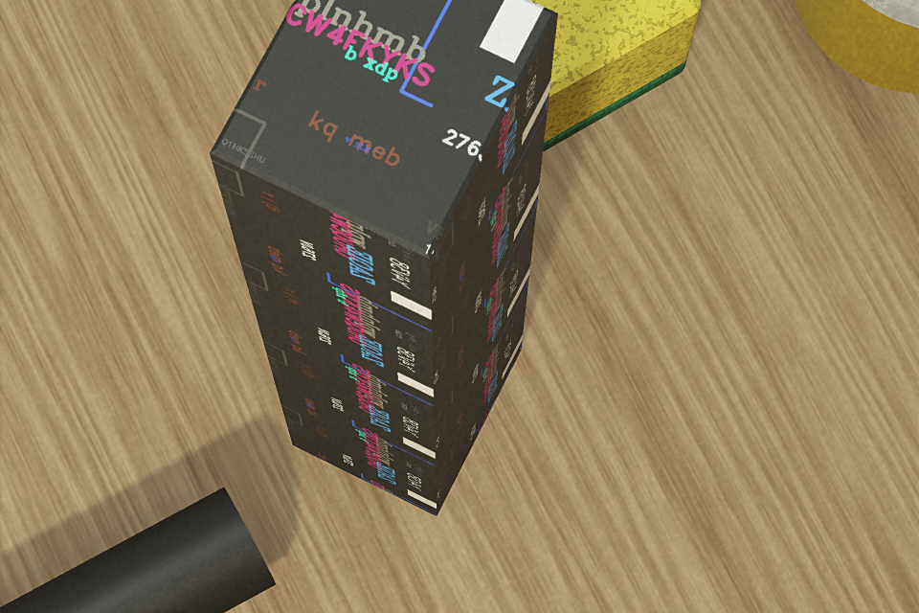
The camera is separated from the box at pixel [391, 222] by fifteen inches.
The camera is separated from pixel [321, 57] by fifteen inches.
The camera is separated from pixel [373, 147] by fifteen inches.
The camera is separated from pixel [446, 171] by fifteen inches.
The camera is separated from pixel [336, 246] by sixteen inches.
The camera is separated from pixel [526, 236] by nineteen inches.
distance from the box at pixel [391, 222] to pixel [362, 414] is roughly five inches
